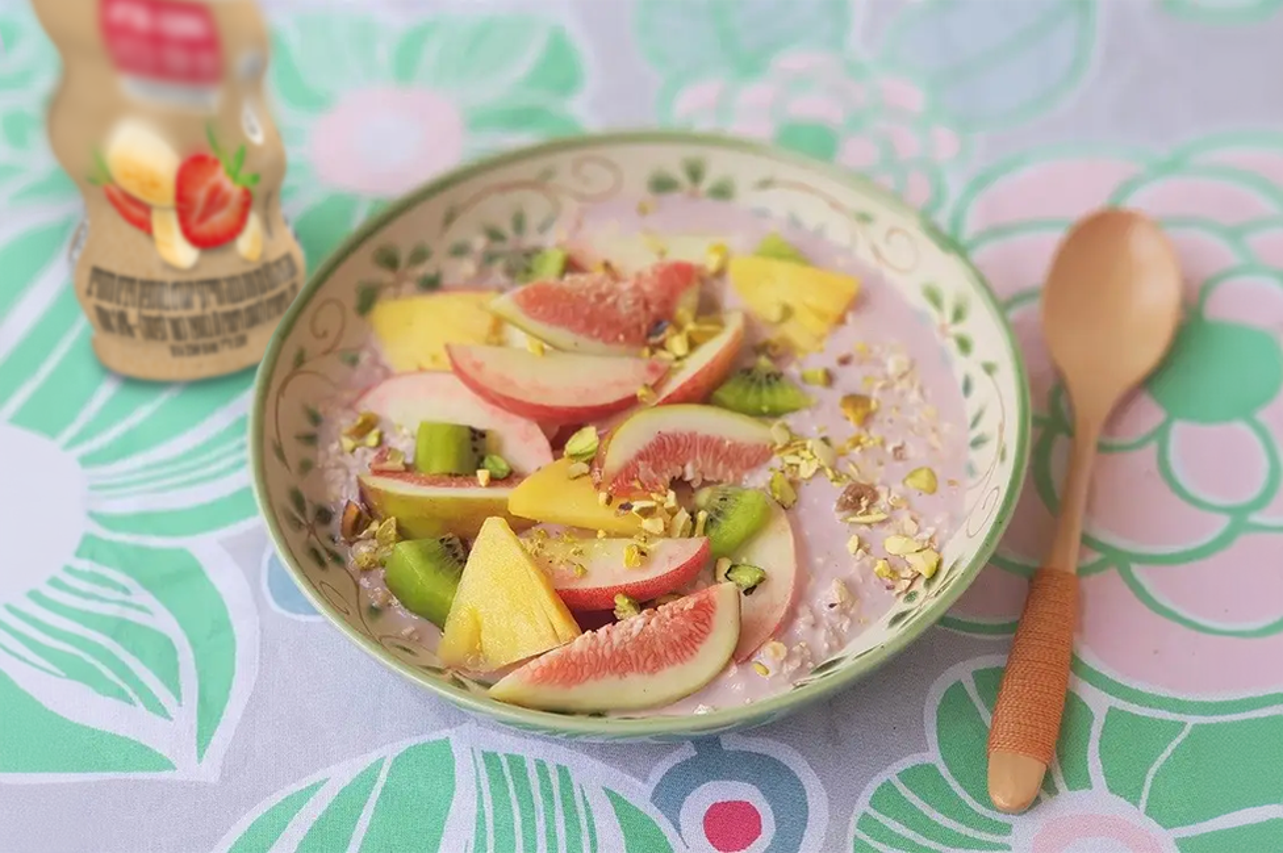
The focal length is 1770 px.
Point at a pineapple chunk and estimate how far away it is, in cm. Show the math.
Pixel: (502, 606)
Edges: (493, 669), (512, 529)
Size in pixels = sqrt((512 - 493)**2 + (669 - 529)**2) = 141 px
Real size ~ 3.4 cm
Distance = focal length * real size / size in pixels = 1770 * 3.4 / 141 = 42.7 cm
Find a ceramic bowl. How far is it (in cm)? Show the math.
Pixel: (534, 205)
Edges: (255, 389), (1018, 363)
Size in pixels = sqrt((1018 - 255)**2 + (389 - 363)**2) = 763 px
Real size ~ 21.1 cm
Distance = focal length * real size / size in pixels = 1770 * 21.1 / 763 = 48.9 cm
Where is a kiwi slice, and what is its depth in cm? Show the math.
Pixel: (760, 392)
Edges: (713, 392), (814, 401)
Size in pixels = sqrt((814 - 713)**2 + (401 - 392)**2) = 101 px
Real size ~ 2.7 cm
Distance = focal length * real size / size in pixels = 1770 * 2.7 / 101 = 47.3 cm
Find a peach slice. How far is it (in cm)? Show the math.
Pixel: (632, 657)
Edges: (498, 699), (738, 623)
Size in pixels = sqrt((738 - 498)**2 + (699 - 623)**2) = 252 px
Real size ~ 6.0 cm
Distance = focal length * real size / size in pixels = 1770 * 6.0 / 252 = 42.1 cm
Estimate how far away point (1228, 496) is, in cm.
47.8
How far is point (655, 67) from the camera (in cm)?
58.9
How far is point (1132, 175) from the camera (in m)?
0.554
